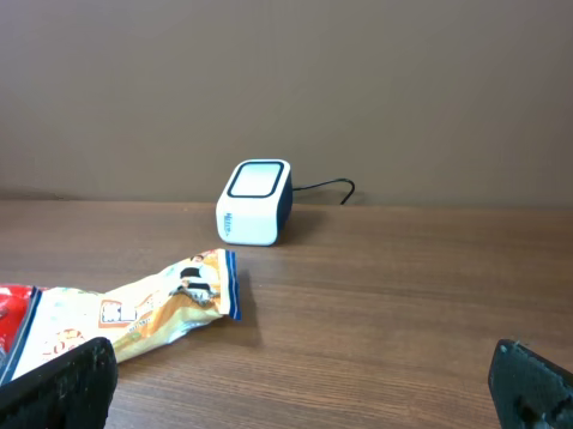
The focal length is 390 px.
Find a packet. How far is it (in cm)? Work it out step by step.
Position in the image: (145, 313)
Endpoints: (17, 339), (238, 290)
Apparent size = √((238 - 17)² + (339 - 290)²) = 226 px
True size ≈ 20.7 cm
Depth = focal length × true size / apparent size = 390 × 20.7 / 226 = 35.7 cm
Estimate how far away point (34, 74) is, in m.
0.696
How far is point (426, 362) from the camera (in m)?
0.327
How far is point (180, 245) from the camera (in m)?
0.565
